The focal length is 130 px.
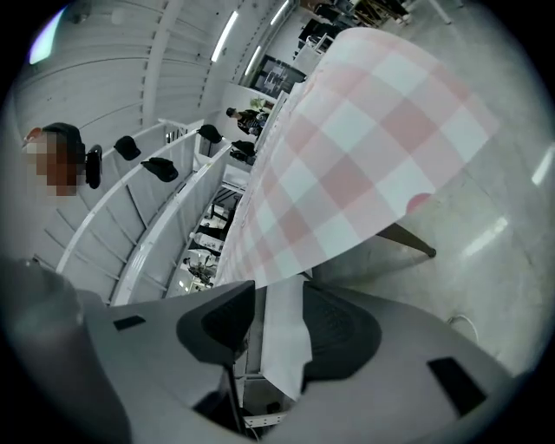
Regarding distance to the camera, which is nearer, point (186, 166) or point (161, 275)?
point (161, 275)

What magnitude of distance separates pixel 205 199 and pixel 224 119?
438.3 cm

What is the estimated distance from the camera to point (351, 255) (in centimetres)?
66.8

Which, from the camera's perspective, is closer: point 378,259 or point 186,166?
point 378,259

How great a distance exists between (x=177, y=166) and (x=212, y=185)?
0.430m

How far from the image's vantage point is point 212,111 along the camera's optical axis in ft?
10.254

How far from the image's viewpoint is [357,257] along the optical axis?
2.075ft

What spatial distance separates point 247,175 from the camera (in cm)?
178.5

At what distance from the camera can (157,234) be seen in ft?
1.546

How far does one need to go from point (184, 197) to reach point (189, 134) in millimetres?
886

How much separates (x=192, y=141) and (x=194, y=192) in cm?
82.2

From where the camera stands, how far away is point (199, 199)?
98.3 cm

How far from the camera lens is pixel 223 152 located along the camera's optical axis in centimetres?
108.5

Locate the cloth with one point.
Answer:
[364,157]

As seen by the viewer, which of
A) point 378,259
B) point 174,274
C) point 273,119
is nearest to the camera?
point 378,259

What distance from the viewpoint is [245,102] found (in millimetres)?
3422

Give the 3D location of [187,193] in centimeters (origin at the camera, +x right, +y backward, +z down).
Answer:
(-53.6, -67.8, -15.7)

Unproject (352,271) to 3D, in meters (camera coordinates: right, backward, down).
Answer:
(0.400, -0.625, 0.279)

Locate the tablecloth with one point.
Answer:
(347, 147)
